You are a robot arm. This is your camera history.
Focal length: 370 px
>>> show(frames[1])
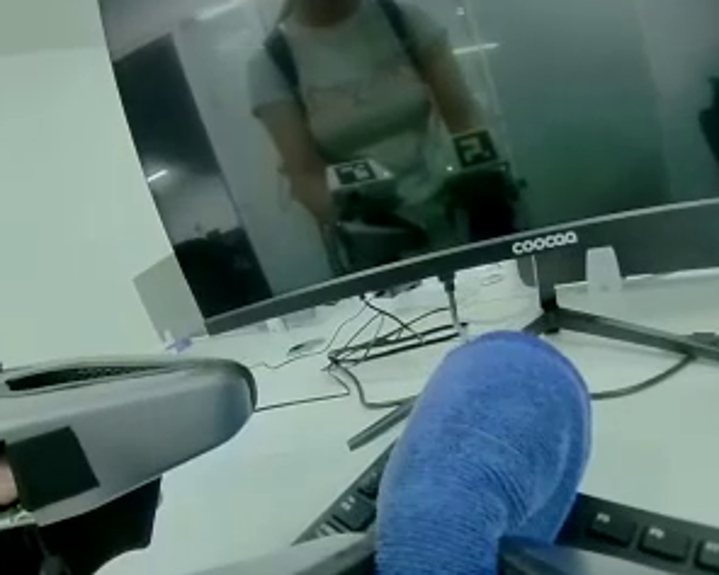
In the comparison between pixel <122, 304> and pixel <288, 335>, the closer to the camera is pixel <288, 335>.
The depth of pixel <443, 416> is 3.6 inches.
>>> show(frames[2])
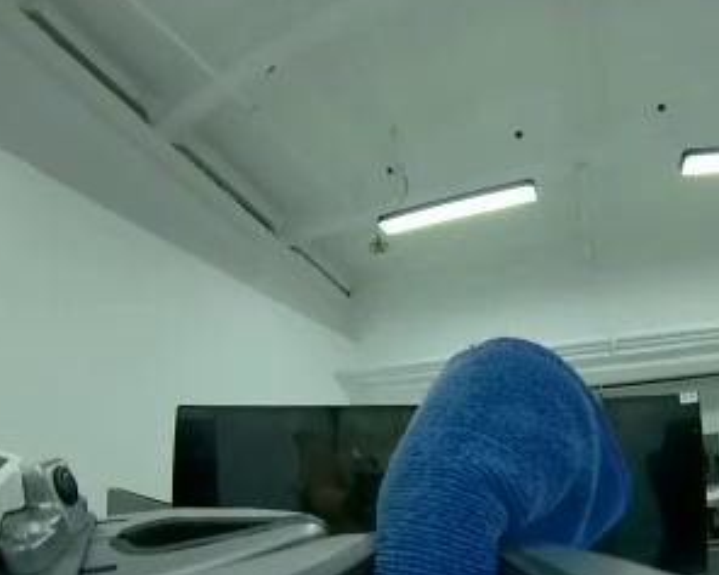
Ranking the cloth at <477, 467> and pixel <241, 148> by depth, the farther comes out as pixel <241, 148>.
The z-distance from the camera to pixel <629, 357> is 100.8 inches.
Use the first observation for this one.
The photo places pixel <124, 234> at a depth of 78.1 inches.
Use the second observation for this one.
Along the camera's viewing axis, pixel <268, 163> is 124.9 inches out.
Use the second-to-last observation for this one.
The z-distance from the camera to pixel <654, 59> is 6.9 inches.
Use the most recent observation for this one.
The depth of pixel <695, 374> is 97.7 inches.
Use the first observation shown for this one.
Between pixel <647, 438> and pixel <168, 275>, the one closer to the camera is pixel <647, 438>.
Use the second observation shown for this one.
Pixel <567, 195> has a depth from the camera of 113.6 inches.
